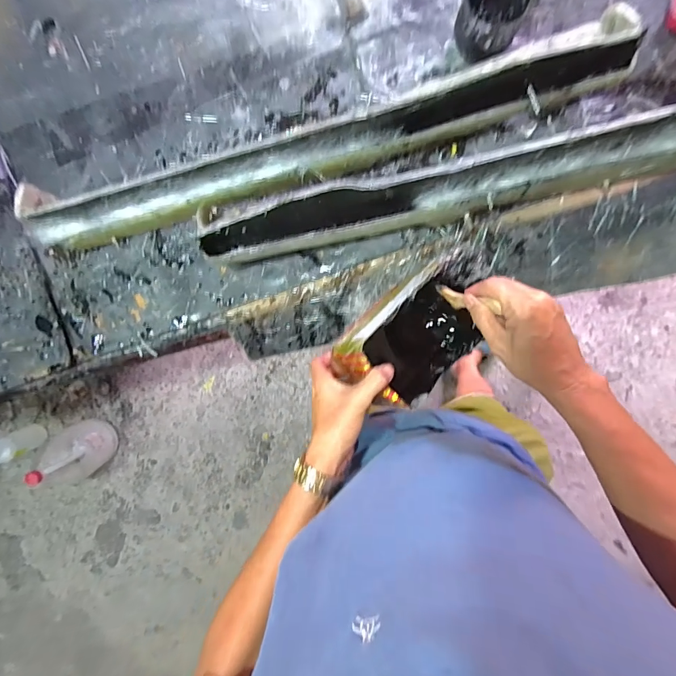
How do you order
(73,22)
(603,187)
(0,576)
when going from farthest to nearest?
(0,576), (73,22), (603,187)

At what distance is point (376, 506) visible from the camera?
1.148 ft

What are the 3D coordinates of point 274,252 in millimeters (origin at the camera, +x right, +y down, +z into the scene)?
(-87, -116, 541)

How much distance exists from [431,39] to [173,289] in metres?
0.512

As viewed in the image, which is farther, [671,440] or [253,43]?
[671,440]

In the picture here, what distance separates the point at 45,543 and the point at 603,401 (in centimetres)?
191.6

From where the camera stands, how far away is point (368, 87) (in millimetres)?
554

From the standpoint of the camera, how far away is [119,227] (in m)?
0.566

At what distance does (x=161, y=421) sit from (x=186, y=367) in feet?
0.741

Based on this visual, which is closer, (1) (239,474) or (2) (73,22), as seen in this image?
(2) (73,22)

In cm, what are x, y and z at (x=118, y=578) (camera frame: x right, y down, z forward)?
(-83.0, 90.8, 149.8)

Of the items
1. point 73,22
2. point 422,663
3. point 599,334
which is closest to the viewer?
point 422,663

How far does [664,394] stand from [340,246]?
53.54 inches

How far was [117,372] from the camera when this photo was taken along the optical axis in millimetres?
1412

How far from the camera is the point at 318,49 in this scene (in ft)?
1.819

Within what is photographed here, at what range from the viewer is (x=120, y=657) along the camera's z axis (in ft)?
5.101

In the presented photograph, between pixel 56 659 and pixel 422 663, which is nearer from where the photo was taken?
pixel 422 663

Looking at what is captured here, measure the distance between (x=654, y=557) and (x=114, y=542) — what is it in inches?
66.76

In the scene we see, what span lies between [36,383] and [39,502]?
1149 mm

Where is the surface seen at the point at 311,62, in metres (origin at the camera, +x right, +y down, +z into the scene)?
(-0.037, -0.388, 0.558)

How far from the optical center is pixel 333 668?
0.226 m

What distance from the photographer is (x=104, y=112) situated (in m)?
0.603

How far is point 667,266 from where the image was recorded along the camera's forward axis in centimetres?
57.2
